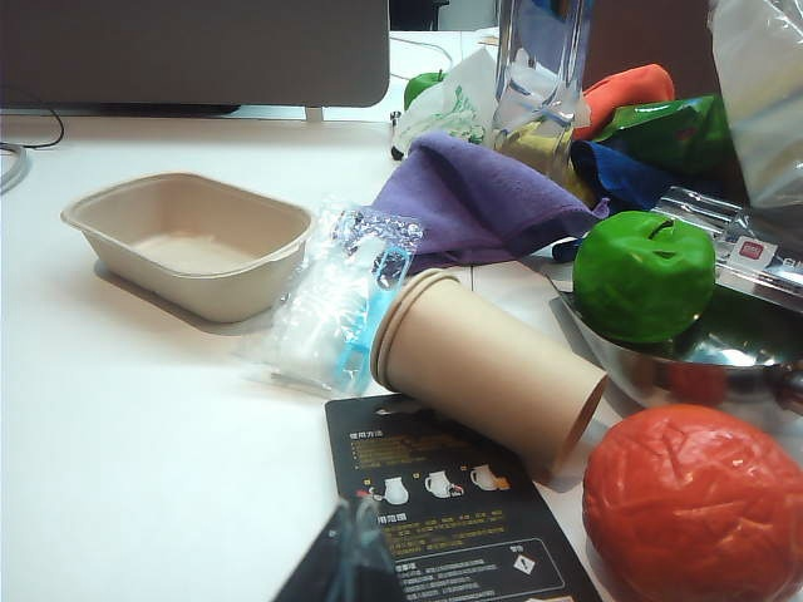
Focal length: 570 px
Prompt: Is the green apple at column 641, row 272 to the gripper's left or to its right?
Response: Easy: right.

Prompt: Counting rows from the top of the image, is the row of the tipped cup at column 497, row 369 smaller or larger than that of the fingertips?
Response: The row number is smaller for the tipped cup at column 497, row 369.

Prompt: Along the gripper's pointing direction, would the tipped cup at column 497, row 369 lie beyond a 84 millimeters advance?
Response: Yep.

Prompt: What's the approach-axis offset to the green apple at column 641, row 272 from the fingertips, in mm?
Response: Approx. 225 millimeters.

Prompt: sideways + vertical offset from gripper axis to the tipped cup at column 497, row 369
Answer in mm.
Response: Go 47 millimeters right and 73 millimeters down.

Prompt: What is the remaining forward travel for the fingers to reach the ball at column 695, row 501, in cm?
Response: That'd be 6.7 centimeters.

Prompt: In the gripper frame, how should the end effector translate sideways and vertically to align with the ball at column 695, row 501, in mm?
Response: It's 100 millimeters right and 67 millimeters down.

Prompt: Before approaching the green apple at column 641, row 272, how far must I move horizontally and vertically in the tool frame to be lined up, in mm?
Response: It's 136 millimeters right and 61 millimeters down.

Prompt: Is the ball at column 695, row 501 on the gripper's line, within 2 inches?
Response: Nope.

